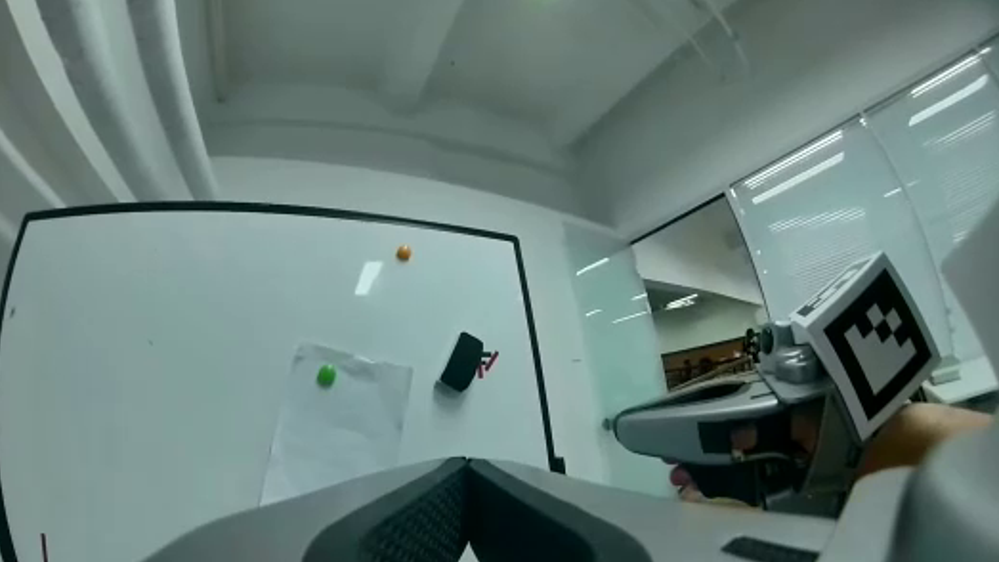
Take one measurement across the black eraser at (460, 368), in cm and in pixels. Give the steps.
Physical size: about 11.4 cm
Edge pixels: (451, 389), (475, 337)
Apparent size = sqrt((475 - 451)^2 + (389 - 337)^2) = 57 px
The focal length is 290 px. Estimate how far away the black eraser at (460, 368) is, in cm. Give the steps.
Distance from the camera = focal length * physical size / apparent size = 290 * 11.4 / 57 = 58.0 cm
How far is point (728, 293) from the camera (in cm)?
194.5
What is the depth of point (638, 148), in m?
2.073
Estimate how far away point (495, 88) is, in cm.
188.5
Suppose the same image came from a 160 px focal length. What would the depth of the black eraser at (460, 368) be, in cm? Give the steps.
Distance from the camera = focal length * physical size / apparent size = 160 * 11.4 / 57 = 32.0 cm
